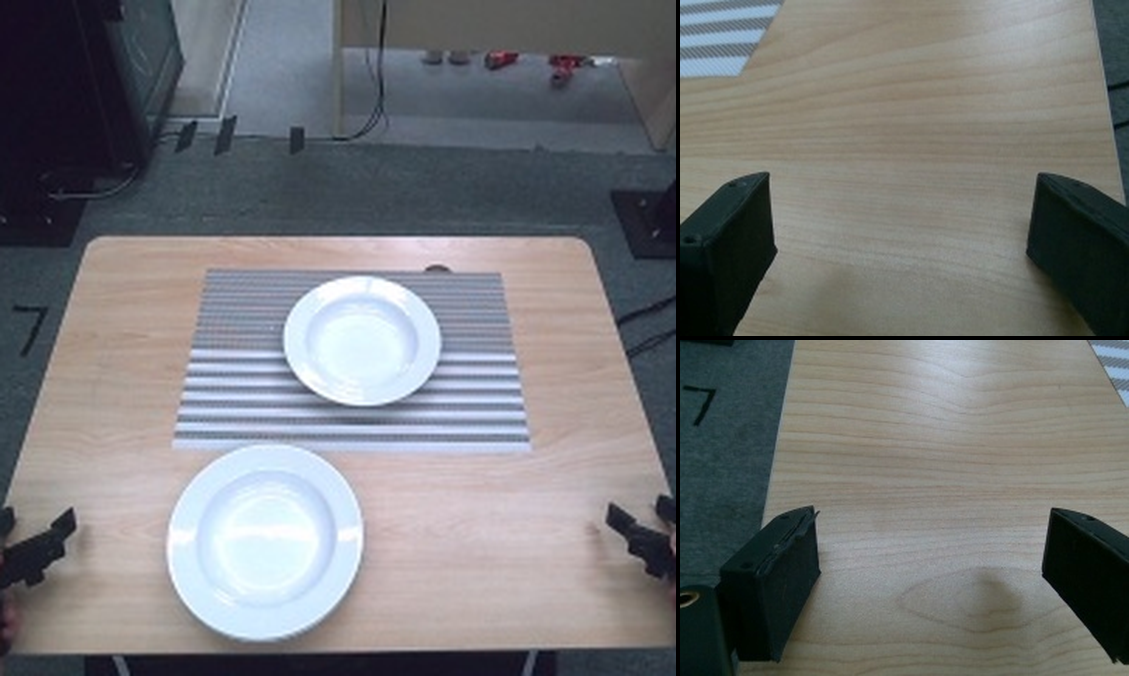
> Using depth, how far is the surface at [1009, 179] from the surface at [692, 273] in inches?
4
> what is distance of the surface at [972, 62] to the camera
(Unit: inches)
6
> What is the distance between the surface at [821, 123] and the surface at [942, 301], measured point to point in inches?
3
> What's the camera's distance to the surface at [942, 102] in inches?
6
